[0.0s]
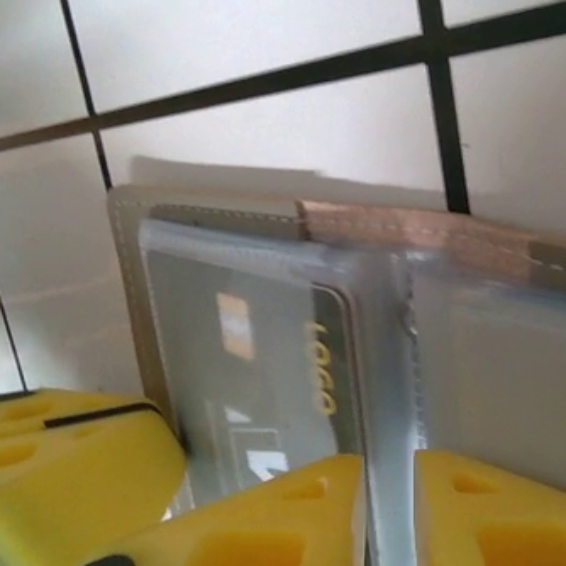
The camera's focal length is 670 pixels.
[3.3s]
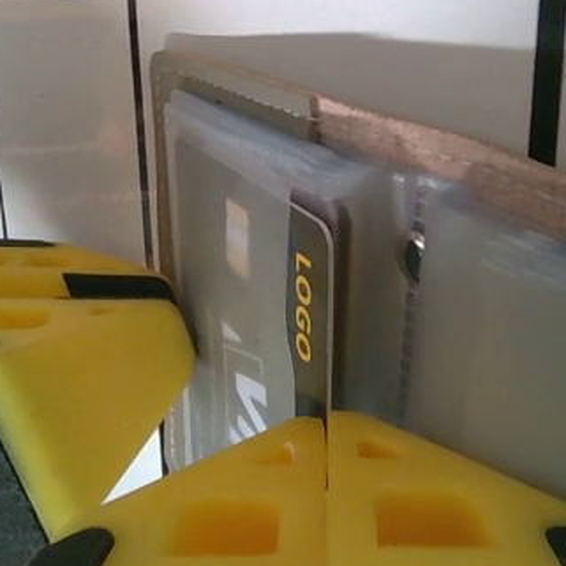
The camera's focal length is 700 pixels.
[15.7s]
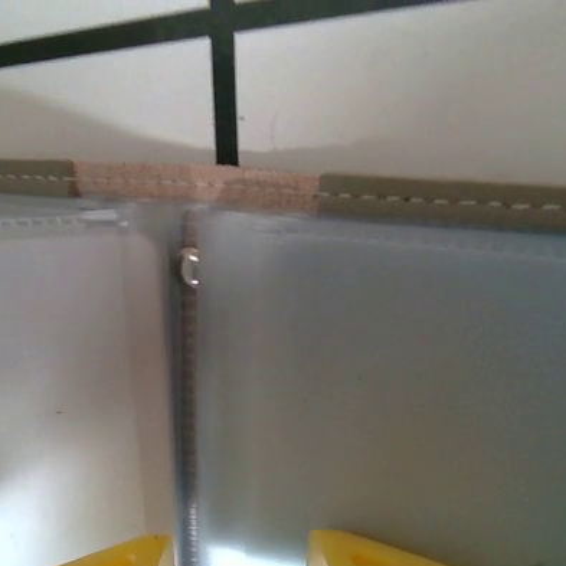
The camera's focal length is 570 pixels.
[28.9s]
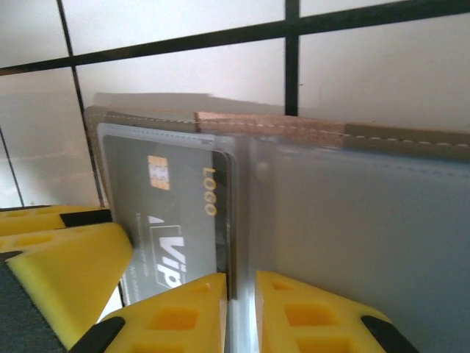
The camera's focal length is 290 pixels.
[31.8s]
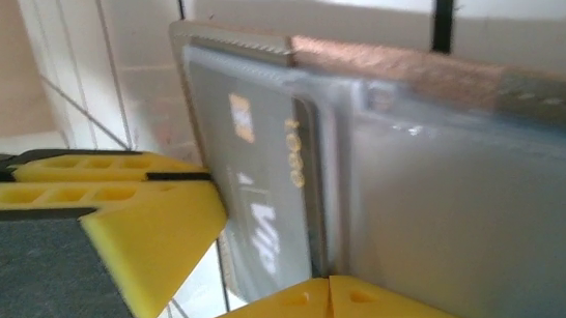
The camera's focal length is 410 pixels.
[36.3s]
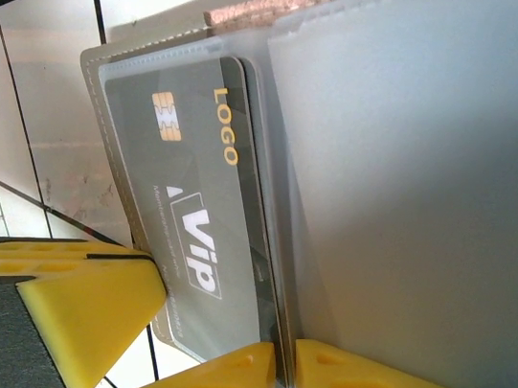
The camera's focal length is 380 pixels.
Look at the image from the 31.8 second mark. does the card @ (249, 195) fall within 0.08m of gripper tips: yes
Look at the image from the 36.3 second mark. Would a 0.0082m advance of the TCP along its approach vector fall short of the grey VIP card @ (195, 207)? yes
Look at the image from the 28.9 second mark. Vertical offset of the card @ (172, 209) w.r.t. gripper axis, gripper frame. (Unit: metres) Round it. up: 0.02
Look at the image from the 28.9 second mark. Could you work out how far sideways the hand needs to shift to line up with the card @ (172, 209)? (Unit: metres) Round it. left: 0.02
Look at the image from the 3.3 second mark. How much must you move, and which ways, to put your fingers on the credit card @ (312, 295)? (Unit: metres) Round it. left: 0.00, up: 0.02, forward: 0.01
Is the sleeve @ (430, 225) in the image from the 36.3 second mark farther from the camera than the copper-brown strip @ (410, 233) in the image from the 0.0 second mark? no
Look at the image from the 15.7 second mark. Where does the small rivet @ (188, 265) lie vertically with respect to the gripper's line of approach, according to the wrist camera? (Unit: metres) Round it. up: 0.05
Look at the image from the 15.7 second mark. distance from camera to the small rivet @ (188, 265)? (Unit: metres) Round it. 0.09
